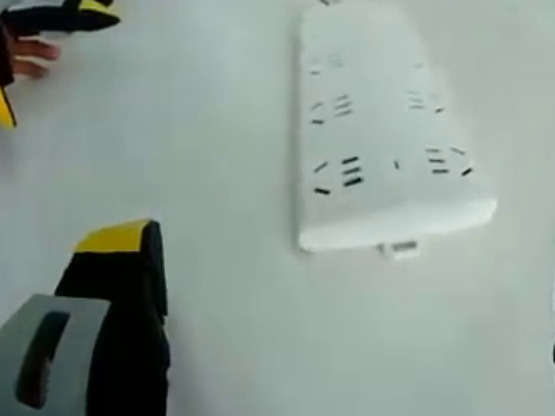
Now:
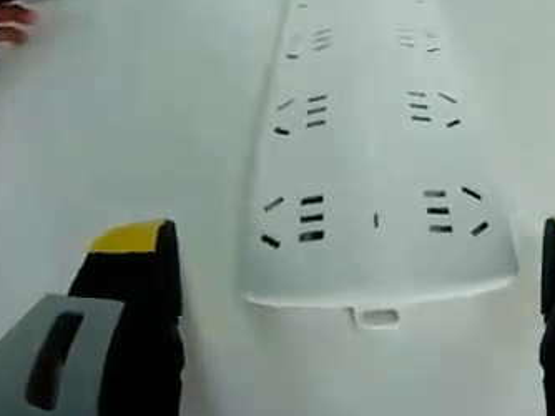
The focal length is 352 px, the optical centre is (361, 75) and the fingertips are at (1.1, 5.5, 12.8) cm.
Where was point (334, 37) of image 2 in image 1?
[344, 62]
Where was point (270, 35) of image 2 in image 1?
[283, 66]
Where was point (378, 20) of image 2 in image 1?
[376, 48]
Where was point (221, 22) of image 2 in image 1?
[240, 57]
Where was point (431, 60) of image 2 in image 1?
[420, 85]
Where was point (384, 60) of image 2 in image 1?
[382, 85]
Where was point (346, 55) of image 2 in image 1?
[351, 83]
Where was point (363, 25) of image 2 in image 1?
[364, 52]
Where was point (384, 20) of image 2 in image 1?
[377, 53]
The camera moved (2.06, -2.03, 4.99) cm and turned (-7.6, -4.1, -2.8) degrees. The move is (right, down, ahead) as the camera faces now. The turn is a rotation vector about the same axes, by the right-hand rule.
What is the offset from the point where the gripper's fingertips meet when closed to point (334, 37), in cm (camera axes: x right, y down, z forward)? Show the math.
In image 1: (344, 62)
Lens distortion: small
Without the rotation = (344, 62) rotated by (7.6, 4.1, 2.8) degrees = (371, 15)
Parallax in x = 371 - 334 = 37 px
Pixels from centre = 371 - 361 = 10 px
Depth = (focal length · move right - pixels from centre · move ahead) / parallax = (352 · 2.06 - 10 · 4.99) / 37 = (725.12 - 49.9) / 37 = 675.22 / 37 = 18.2 cm
Right of the camera = (x - centre x) · depth / focal length = (334 - 361) · 18.2 / 352 = -1.4 cm
Down from the camera = (y - centre y) · depth / focal length = (37 - 75) · 18.2 / 352 = -2.0 cm
Offset = (right, down, depth) - fingertips = (-1.4, -2.0, 18.2) - (1.1, 5.5, 12.8) = (-2.5, -7.5, 5.4) cm
Would the fingertips close on that exact spot? no
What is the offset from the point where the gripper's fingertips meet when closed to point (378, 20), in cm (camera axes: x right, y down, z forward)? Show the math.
In image 1: (376, 48)
Lens distortion: small
Without the rotation = (376, 48) rotated by (7.6, 4.1, 2.8) degrees = (404, 1)
Parallax in x = 404 - 378 = 26 px
Pixels from centre = 404 - 361 = 43 px
Depth = (focal length · move right - pixels from centre · move ahead) / parallax = (352 · 2.06 - 43 · 4.99) / 26 = (725.12 - 214.57) / 26 = 510.55 / 26 = 19.6 cm
Right of the camera = (x - centre x) · depth / focal length = (378 - 361) · 19.6 / 352 = 0.9 cm
Down from the camera = (y - centre y) · depth / focal length = (20 - 75) · 19.6 / 352 = -3.1 cm
Offset = (right, down, depth) - fingertips = (0.9, -3.1, 19.6) - (1.1, 5.5, 12.8) = (-0.2, -8.6, 6.8) cm
Would the fingertips close on that exact spot? no
